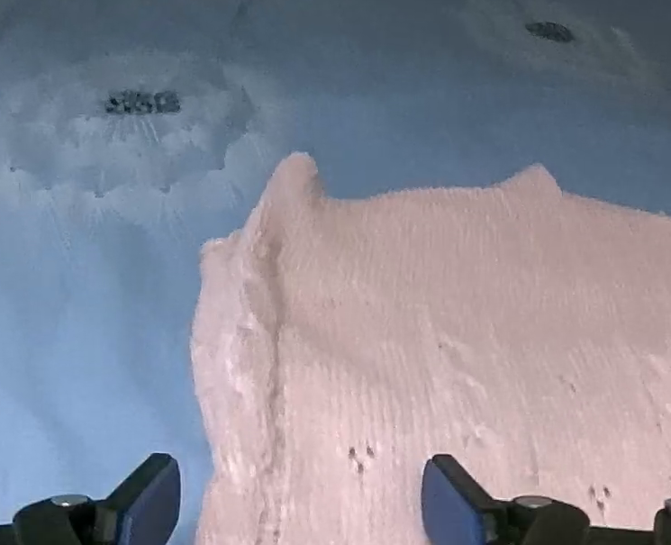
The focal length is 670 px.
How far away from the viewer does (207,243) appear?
26.7 cm

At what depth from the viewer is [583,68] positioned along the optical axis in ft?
1.60

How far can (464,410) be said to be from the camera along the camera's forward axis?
0.21 m

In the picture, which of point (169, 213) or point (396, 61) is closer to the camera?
point (169, 213)

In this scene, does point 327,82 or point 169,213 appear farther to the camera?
point 327,82

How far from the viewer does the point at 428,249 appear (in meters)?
0.28

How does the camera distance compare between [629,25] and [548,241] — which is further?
[629,25]

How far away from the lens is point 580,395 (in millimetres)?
221

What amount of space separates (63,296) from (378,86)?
240 mm

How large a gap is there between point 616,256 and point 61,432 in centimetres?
25.1

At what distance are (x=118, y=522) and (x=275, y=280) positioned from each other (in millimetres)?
152

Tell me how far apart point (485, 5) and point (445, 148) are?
275 mm

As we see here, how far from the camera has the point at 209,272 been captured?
0.837ft

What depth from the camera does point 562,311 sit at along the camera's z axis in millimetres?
264

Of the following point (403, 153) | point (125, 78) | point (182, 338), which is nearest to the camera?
point (182, 338)

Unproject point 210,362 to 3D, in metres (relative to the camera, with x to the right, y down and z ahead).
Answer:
(-0.041, 0.030, 0.220)

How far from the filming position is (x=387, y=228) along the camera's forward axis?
292 mm

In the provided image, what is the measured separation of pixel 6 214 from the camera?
0.29m

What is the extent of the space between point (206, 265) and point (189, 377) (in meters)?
0.05

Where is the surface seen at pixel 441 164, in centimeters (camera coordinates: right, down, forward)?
(5.5, -5.7, 34.6)

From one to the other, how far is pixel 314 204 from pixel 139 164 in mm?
101

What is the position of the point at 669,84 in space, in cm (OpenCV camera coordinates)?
(27.6, -15.8, 49.4)

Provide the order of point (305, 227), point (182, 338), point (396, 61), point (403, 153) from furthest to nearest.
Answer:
point (396, 61), point (403, 153), point (305, 227), point (182, 338)
